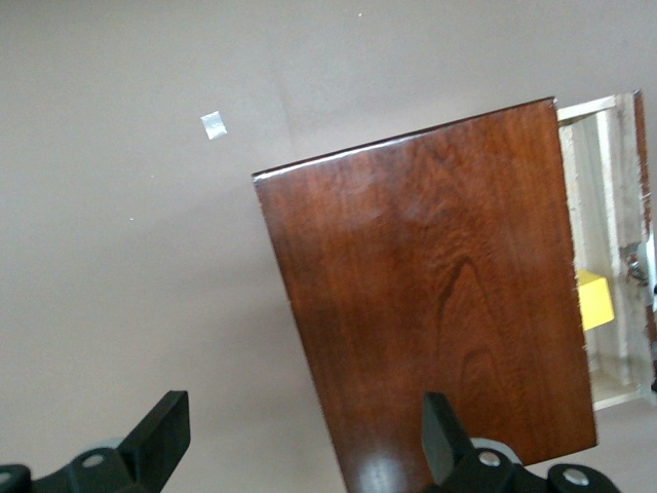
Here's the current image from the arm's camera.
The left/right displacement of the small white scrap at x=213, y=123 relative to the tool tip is 5.6 inches to the left.
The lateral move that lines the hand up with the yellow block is 11.2 inches to the right.
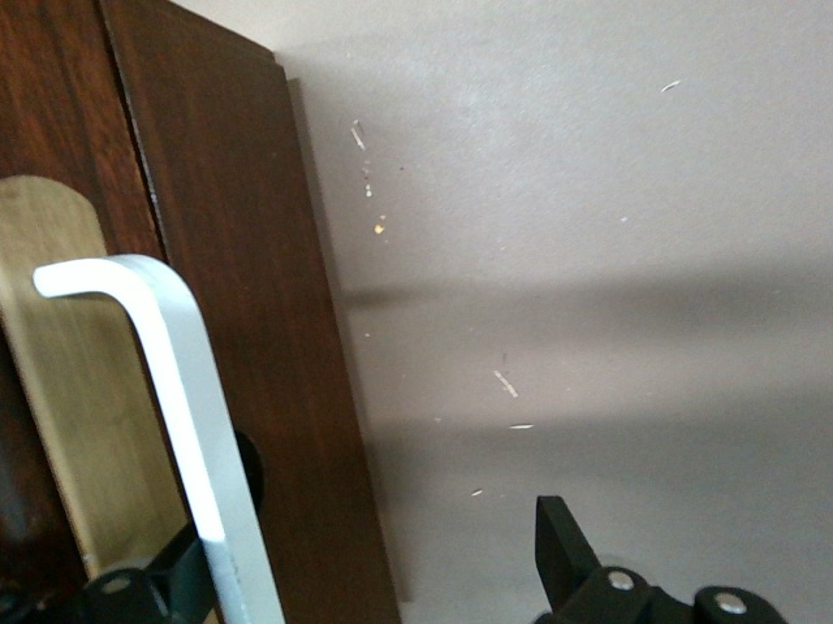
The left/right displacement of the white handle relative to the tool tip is 1.9 inches to the left.
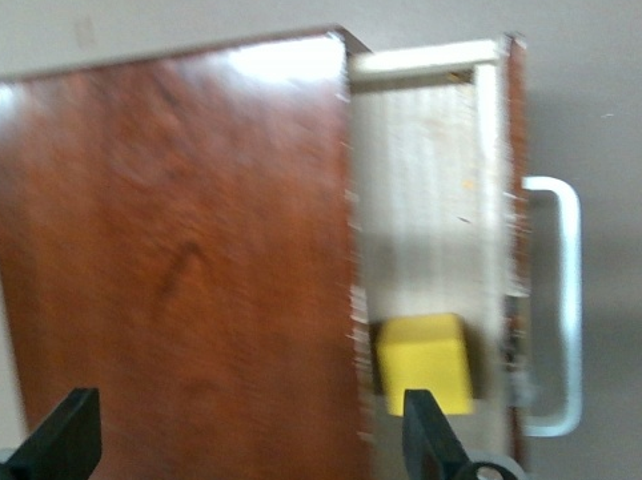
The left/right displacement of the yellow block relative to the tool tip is 3.7 inches to the right.
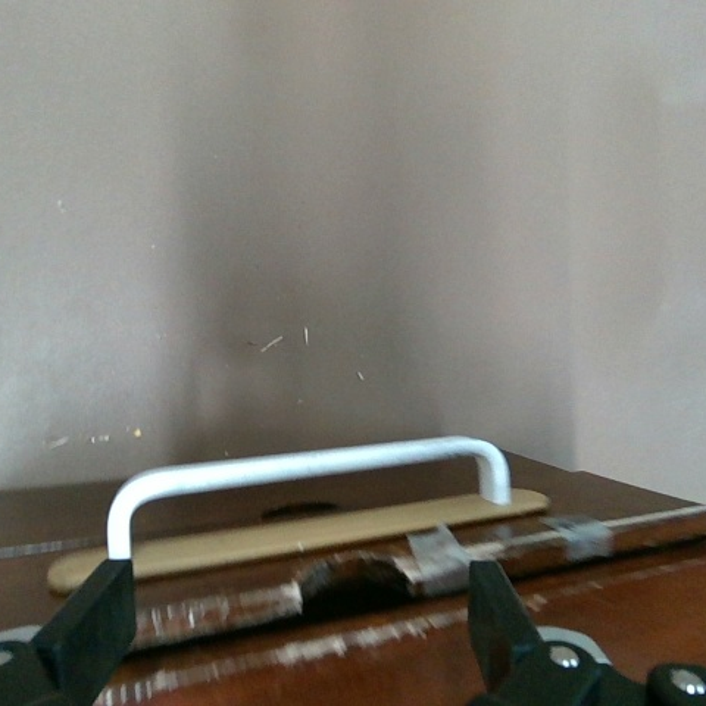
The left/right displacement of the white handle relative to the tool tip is 2.2 inches to the left.
